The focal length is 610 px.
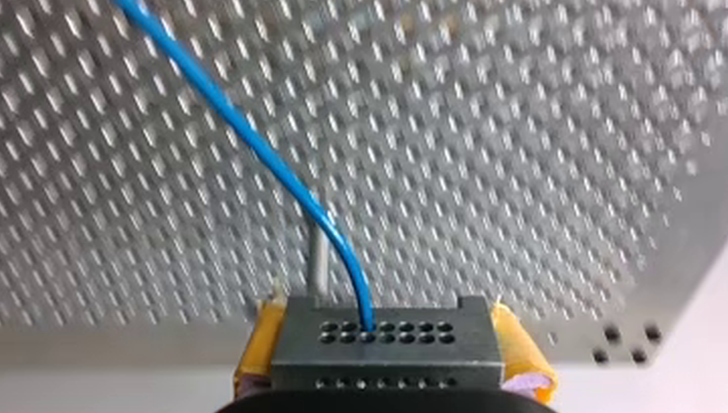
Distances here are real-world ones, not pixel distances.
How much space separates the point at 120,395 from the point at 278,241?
0.214 meters

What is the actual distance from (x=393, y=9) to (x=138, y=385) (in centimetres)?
34.6

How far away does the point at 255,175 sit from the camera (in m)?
0.326

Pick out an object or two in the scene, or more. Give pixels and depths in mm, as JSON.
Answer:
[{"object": "connector", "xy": [387, 343], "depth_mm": 109}]

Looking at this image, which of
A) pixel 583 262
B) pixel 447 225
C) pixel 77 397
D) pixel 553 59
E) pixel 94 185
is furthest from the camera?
pixel 77 397

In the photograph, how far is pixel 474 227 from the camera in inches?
14.04

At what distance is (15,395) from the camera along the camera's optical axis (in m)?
0.463

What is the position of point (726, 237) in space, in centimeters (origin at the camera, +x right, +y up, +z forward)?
(22.1, -1.9, 36.7)

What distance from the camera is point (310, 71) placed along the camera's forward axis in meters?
0.286

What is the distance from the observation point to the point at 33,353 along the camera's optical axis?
1.399 ft

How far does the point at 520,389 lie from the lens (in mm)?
112

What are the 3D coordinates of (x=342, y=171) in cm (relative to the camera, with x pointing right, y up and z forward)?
(-1.1, 1.9, 32.4)

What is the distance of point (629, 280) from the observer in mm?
393

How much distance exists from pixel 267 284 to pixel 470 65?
0.188 m

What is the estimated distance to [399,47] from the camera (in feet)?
0.914

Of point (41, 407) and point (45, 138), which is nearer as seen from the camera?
point (45, 138)

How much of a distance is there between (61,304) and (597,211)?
336 mm

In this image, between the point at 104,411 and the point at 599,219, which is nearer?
the point at 599,219
